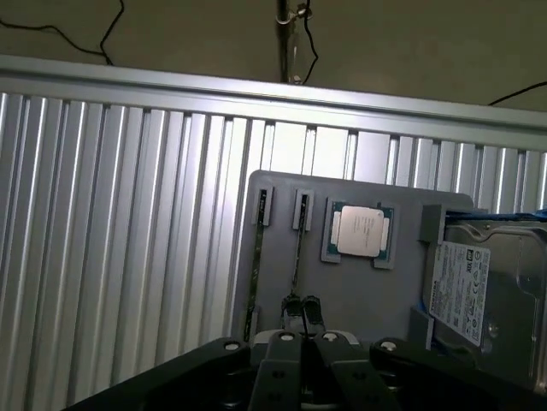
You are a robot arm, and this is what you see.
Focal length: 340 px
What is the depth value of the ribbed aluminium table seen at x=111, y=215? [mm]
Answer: ~321 mm.
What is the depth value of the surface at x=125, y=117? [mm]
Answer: ~324 mm.
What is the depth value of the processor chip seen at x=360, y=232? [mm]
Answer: ~293 mm.
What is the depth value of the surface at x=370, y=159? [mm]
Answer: ~316 mm.
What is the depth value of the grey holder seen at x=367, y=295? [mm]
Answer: ~305 mm.
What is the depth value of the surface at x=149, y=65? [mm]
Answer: ~1163 mm.
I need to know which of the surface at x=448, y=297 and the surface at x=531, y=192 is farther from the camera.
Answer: The surface at x=531, y=192.
